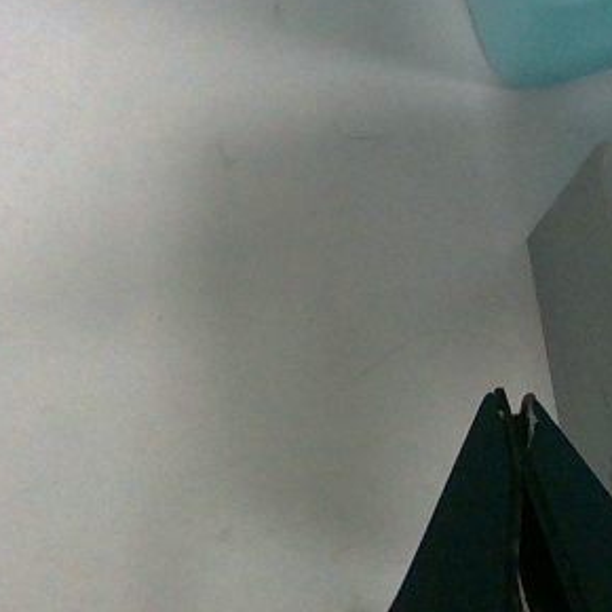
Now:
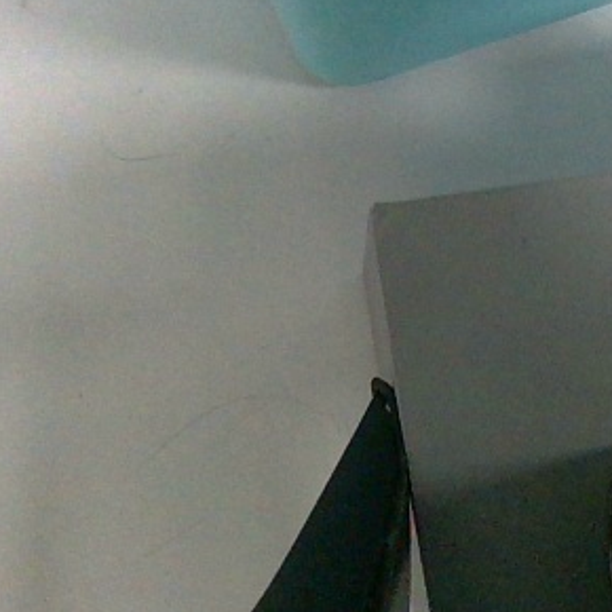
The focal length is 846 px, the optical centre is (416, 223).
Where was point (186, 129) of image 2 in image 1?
[400, 116]
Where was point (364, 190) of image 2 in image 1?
[540, 171]
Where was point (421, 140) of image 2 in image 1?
[586, 133]
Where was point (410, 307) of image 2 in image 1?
out of view
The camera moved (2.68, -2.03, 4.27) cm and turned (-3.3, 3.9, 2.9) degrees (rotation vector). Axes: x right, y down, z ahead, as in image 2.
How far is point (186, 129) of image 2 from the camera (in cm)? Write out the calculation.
Same point in image 1: (400, 116)
Lens distortion: small
Without the rotation = (400, 116) rotated by (3.3, -3.9, -2.9) degrees = (335, 68)
Disparity in x = 335 − 186 = 149 px
Pixels from centre = 335 − 416 = -81 px
Depth = (focal length × move right − pixels from centre × move ahead) ÷ disparity = (846 × 2.68 − (-81) × 4.27) ÷ 149 = (2267.28 − (-345.87)) ÷ 149 = 2613.15 ÷ 149 = 17.5 cm
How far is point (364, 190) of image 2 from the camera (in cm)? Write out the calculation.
Same point in image 1: (540, 171)
Lens distortion: small
Without the rotation = (540, 171) rotated by (3.3, -3.9, -2.9) degrees = (478, 118)
Disparity in x = 478 − 364 = 114 px
Pixels from centre = 478 − 416 = 62 px
Depth = (focal length × move right − pixels from centre × move ahead) ÷ disparity = (846 × 2.68 − 62 × 4.27) ÷ 114 = (2267.28 − 264.74) ÷ 114 = 2002.54 ÷ 114 = 17.6 cm
